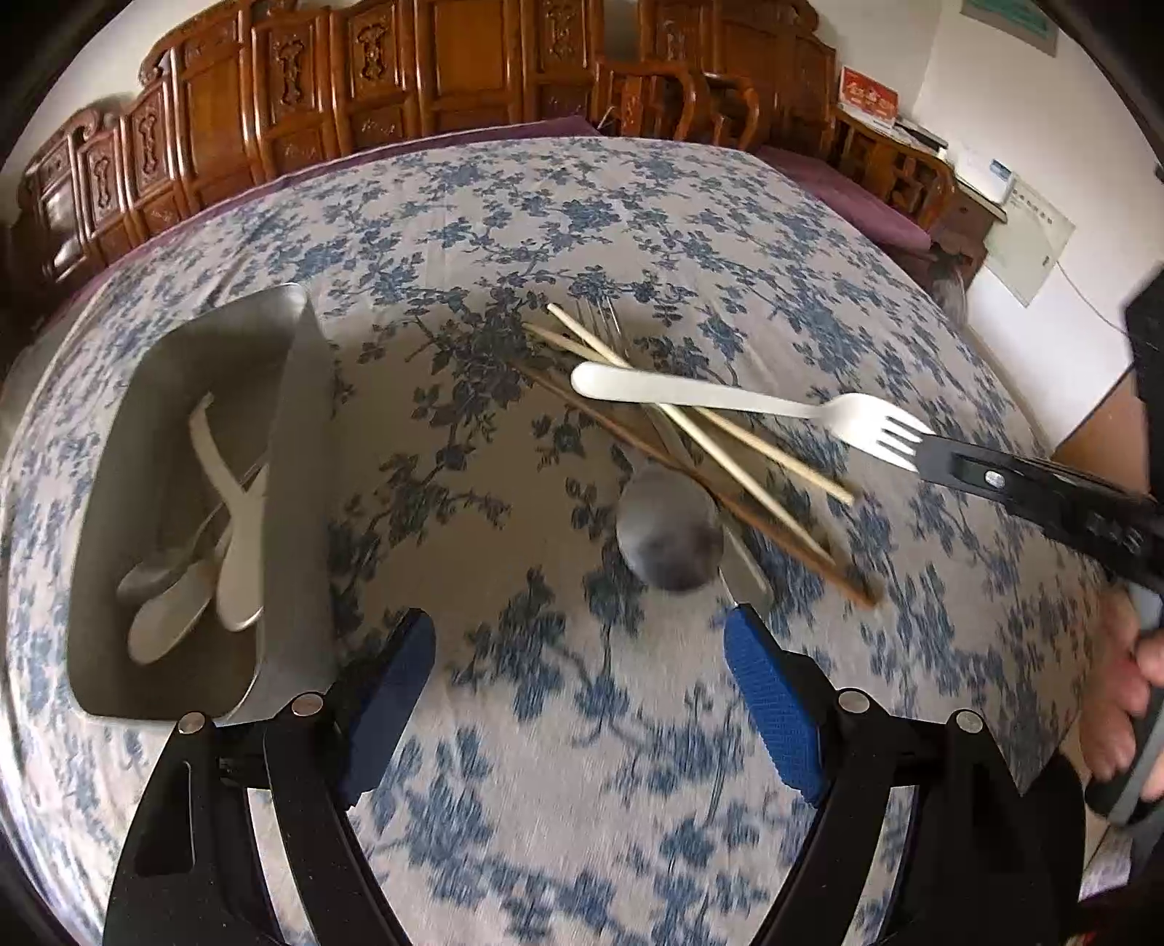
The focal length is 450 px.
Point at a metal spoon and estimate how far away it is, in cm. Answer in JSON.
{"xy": [668, 535], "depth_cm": 17.3}
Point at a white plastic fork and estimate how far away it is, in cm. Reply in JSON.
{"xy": [734, 399], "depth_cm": 16.6}
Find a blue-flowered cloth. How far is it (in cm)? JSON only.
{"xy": [582, 233], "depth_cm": 30.7}
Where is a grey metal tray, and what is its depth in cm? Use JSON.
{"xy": [283, 452], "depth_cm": 13.4}
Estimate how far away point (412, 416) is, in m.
0.205
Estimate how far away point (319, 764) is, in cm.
5.6
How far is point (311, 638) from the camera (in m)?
0.128
